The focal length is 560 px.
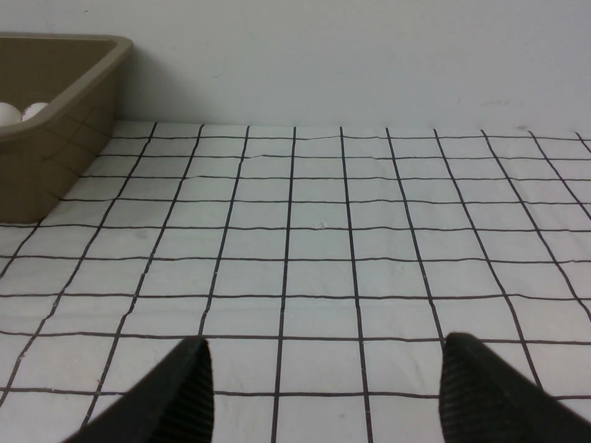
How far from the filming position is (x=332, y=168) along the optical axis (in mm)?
516

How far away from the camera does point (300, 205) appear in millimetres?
463

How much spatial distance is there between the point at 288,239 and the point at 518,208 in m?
0.19

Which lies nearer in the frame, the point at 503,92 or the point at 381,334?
the point at 381,334

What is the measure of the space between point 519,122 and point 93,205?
0.42m

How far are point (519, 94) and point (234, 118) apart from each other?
0.960 feet

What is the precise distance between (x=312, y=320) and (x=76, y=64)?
0.36m

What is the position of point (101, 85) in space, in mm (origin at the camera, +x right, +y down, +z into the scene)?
(-167, -118, 492)

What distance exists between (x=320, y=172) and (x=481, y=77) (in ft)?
0.63

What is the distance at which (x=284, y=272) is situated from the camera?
0.39 m

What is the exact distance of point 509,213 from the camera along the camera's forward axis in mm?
450

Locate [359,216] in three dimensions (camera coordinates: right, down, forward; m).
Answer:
(0.052, -0.004, 0.449)

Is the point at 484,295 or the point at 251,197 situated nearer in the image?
the point at 484,295

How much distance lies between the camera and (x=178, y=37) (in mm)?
552

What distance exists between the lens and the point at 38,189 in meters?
0.43

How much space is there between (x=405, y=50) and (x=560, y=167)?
183 mm

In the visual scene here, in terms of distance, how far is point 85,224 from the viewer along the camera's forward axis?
0.45 meters

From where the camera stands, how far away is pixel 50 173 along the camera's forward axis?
436 millimetres

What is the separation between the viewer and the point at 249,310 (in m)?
0.36

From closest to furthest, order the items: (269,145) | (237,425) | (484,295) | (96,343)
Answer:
(237,425)
(96,343)
(484,295)
(269,145)

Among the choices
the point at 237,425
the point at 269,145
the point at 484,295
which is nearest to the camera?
the point at 237,425

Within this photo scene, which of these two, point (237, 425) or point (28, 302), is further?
point (28, 302)

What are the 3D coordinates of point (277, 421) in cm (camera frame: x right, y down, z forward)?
(-0.9, 10.4, 28.9)
